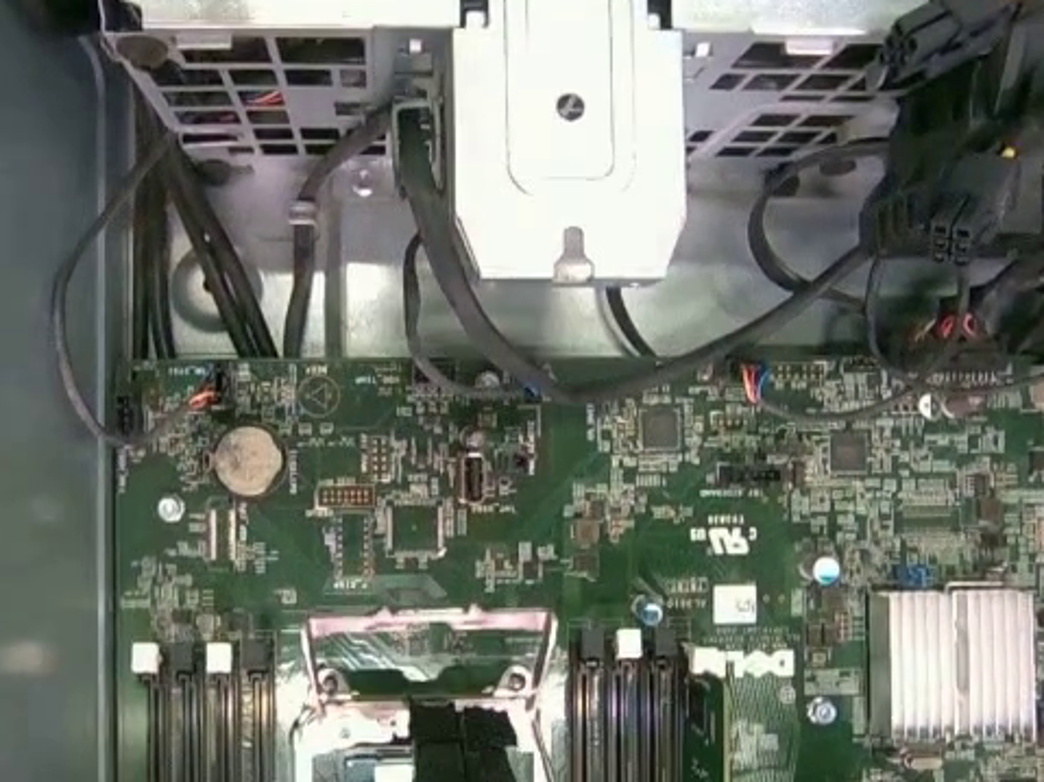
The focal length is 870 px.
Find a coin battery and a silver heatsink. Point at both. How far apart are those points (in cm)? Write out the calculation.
Coin battery: at (243, 456), depth ≈ 25.2 cm
Silver heatsink: at (957, 661), depth ≈ 25.4 cm
Offset in the image plane ≈ 22.0 cm
Depth offset = 25.4 - 25.2 = 0.2 cm
Total distance = √(offset in the image plane² + depth offset²) = √(22.0² + 0.2²) = 22.0 cm
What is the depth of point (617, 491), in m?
0.26
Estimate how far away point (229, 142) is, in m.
0.25
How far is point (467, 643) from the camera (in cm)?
25.9
